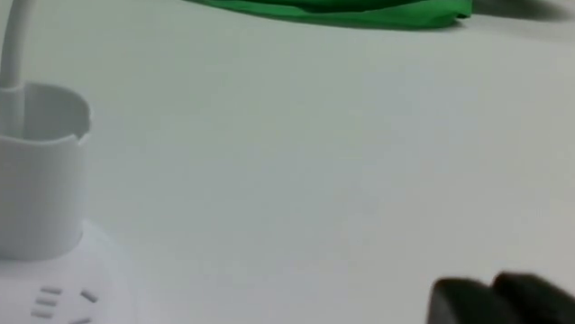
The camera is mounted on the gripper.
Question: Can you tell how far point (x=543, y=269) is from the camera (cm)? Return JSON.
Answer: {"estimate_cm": 43.0}

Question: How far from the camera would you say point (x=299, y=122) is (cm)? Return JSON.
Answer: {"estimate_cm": 51.3}

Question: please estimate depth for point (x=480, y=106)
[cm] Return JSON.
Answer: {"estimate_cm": 57.4}

